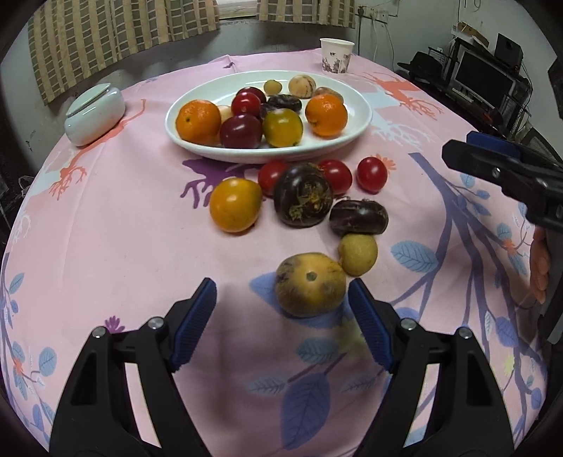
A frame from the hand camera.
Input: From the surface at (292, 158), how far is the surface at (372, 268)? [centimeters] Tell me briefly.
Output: Measured in 3D, the distance from the surface at (292, 158) to the surface at (372, 268) is 11.0 cm.
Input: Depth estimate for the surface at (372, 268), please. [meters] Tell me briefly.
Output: The surface at (372, 268) sits 0.146 m from the camera.
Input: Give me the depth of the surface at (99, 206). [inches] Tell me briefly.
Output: The surface at (99, 206) lies at roughly 6.8 in from the camera.
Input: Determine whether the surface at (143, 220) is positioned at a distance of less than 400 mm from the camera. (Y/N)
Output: Y
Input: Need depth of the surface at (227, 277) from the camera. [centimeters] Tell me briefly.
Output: The surface at (227, 277) has a depth from the camera of 14.2 cm.
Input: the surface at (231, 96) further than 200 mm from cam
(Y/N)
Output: Y
